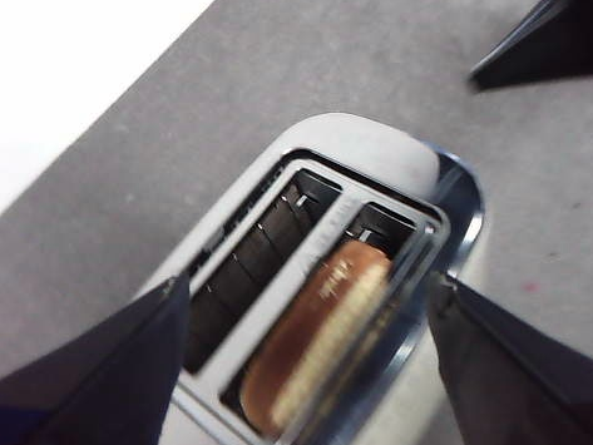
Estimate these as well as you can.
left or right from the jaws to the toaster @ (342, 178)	Right.
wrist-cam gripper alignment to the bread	Left by 0.3 inches, down by 4.6 inches.
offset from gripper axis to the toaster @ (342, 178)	Right by 0.8 inches, down by 2.2 inches.
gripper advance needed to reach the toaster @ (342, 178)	8.7 inches.
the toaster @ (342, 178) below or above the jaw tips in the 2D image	Above.
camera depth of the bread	11.3 inches.
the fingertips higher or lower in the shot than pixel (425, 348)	Higher.
